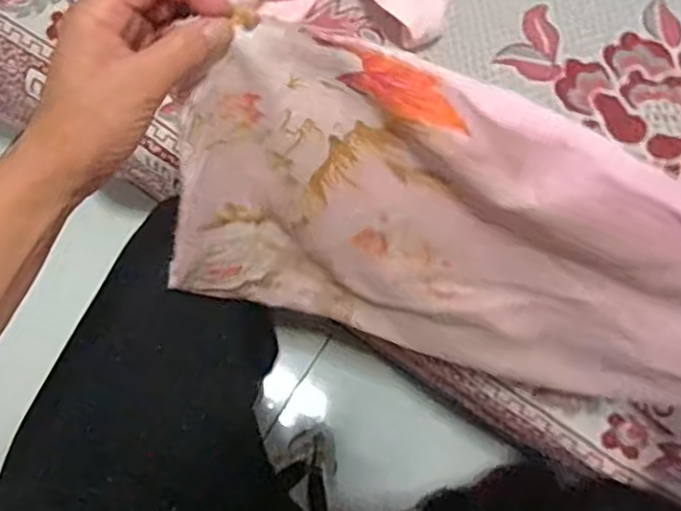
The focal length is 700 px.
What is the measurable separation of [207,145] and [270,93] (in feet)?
0.167

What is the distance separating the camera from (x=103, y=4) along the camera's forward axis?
11.86 inches

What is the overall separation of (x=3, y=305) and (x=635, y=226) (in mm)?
310

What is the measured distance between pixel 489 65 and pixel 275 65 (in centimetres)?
38.1

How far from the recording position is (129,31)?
1.053ft

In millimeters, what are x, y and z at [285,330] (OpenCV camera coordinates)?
(-87, 104, 1053)

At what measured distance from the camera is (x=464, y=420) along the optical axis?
1.077 metres

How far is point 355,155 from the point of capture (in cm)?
40.6

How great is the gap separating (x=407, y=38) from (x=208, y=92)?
1.121 ft

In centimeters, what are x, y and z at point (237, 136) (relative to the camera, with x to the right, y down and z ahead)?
(-6.1, -7.0, 39.3)

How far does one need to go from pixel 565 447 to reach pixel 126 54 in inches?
20.13

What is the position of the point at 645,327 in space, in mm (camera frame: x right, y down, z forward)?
(164, 35, 408)

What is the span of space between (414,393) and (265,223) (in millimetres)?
659

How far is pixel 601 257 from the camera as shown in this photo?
0.383 m

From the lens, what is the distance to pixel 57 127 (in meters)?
0.312

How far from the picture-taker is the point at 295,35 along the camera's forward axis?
0.337 m

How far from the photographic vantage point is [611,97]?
674 millimetres

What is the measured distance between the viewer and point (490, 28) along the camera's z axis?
0.683 m
